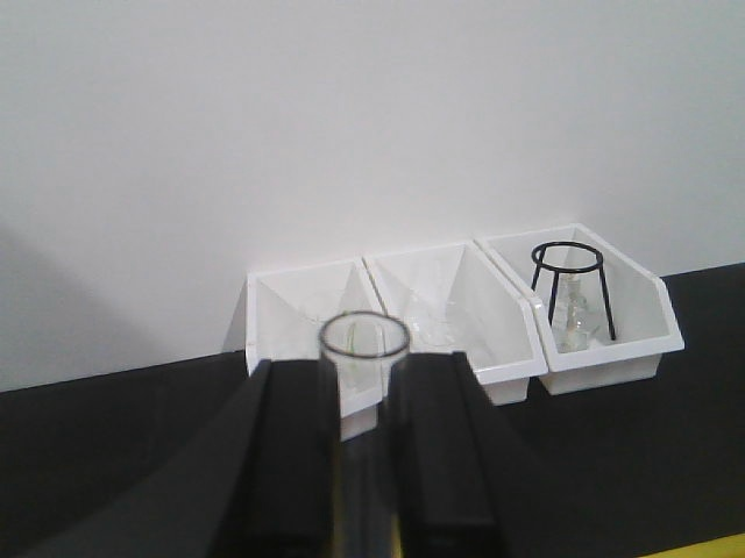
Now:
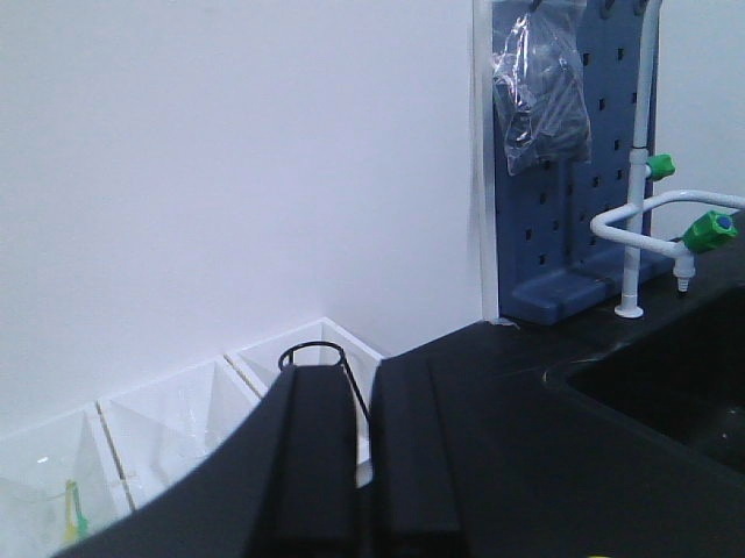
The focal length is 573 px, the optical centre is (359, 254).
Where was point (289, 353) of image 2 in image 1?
[541, 249]
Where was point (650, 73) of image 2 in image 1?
out of view
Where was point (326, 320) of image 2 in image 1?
[579, 225]
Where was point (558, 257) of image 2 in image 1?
out of view
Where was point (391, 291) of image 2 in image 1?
[657, 209]
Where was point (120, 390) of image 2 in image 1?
[383, 250]
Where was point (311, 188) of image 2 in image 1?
[595, 84]
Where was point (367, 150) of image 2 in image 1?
[667, 47]
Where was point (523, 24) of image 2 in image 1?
out of view
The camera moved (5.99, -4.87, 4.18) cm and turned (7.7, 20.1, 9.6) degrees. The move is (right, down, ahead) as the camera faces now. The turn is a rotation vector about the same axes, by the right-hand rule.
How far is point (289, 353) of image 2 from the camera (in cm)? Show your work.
In image 1: (541, 249)
Lens distortion: small
With the camera's turn undone = (541, 249) rotated by (-7.7, -20.1, -9.6) degrees = (338, 313)
Disparity in x = 338 - 289 = 49 px
Pixels from centre = 338 - 359 = -21 px
Depth = (focal length × move right - pixels from centre × move ahead) / disparity = (573 × 5.99 - (-21) × 4.18) / 49 = (3432.27 - (-87.78)) / 49 = 3520.05 / 49 = 71.8 cm
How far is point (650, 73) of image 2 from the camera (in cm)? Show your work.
In image 1: out of view, so can't triangulate
Depth ≈ 84.6 cm
